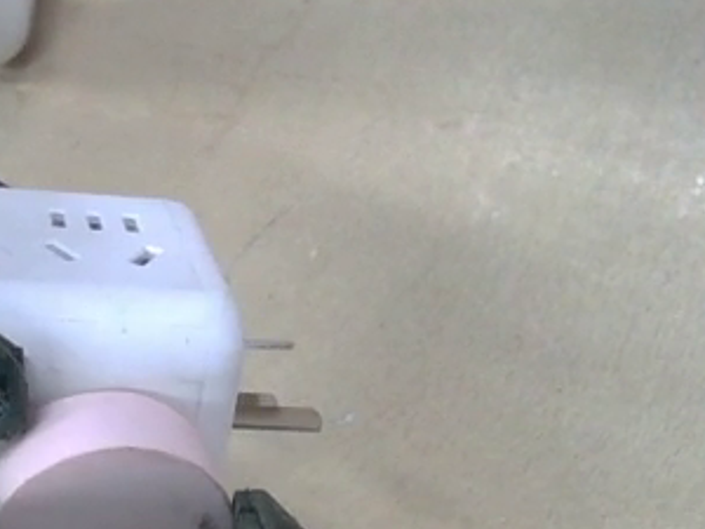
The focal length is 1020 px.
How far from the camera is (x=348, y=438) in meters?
0.25

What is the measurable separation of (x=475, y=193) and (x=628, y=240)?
0.124 feet

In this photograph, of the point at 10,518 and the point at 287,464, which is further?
the point at 287,464

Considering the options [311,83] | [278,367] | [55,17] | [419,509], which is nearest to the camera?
[419,509]

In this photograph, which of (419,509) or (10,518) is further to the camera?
(419,509)

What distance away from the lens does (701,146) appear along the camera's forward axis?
9.17 inches

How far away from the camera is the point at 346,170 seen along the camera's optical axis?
274 millimetres

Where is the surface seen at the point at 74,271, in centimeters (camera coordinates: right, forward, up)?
(-4.2, 14.9, -0.1)

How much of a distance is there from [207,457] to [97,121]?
0.697ft

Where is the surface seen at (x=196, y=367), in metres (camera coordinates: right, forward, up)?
(-0.023, 0.146, -0.015)

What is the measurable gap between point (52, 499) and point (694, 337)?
5.48 inches

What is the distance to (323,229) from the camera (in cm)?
27.1

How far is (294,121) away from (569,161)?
0.08m

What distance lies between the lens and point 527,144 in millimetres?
253

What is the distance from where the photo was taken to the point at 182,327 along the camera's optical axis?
147mm

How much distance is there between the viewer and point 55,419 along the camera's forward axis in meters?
0.13

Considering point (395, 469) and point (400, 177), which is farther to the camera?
point (400, 177)

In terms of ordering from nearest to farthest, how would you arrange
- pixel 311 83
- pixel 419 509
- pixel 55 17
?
pixel 419 509, pixel 311 83, pixel 55 17

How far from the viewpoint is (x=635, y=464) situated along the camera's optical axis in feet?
0.71

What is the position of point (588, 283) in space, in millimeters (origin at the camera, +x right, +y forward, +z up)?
(49, 233, -4)

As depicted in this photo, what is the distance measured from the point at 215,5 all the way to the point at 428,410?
0.15 meters

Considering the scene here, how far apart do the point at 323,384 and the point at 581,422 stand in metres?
0.06

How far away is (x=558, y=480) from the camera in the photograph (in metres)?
0.22
